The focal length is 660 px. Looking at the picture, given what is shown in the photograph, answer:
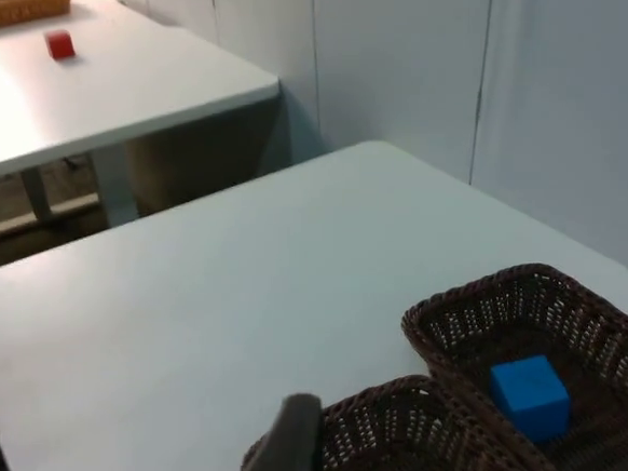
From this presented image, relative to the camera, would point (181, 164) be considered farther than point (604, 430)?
Yes

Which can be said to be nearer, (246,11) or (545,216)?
(545,216)

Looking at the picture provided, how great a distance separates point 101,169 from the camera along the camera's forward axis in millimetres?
1261

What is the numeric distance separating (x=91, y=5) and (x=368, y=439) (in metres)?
1.58

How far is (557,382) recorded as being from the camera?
0.56m

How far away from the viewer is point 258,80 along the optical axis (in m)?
1.31

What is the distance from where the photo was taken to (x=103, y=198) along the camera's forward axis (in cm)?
128.9

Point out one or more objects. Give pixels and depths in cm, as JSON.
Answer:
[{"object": "blue cube", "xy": [530, 398], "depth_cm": 54.8}]

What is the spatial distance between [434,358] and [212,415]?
0.717ft

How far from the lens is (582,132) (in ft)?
2.59

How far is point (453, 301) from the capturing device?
0.65 m

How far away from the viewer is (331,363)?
0.68m

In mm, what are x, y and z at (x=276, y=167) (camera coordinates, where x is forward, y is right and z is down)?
(1473, -83, -151)

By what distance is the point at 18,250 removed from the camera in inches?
81.24

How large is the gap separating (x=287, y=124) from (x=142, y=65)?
32.6cm

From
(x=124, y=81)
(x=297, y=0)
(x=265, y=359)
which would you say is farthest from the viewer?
(x=124, y=81)

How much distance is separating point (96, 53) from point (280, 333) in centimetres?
99.4

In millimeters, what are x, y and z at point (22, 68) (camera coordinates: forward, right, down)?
(1391, -601, -343)
